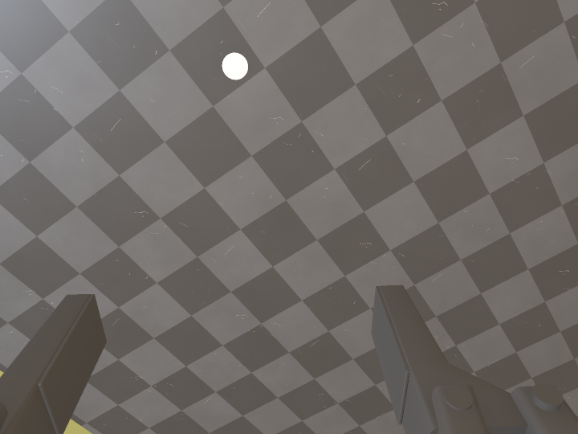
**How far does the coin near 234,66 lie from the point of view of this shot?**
The depth is 0.341 m.

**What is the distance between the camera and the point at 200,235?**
The camera is 0.413 m from the point at 200,235.

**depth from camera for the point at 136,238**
The camera is 0.412 m from the point at 136,238.

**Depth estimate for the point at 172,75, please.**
Its depth is about 0.344 m.

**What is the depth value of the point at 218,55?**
It's roughly 0.339 m from the lens.

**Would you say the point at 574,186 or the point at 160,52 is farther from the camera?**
My answer is the point at 574,186.

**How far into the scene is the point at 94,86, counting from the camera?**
Roughly 0.346 m from the viewpoint.

